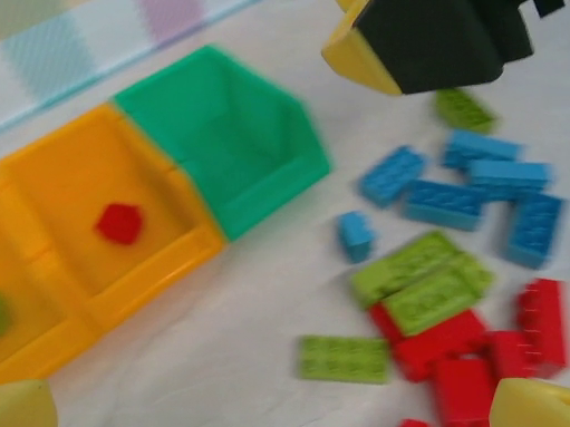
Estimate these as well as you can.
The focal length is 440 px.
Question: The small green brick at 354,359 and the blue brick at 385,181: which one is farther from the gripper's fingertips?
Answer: The blue brick

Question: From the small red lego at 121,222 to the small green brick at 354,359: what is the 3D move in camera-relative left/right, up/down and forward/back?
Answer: Right 196 millimetres / down 103 millimetres / back 77 millimetres

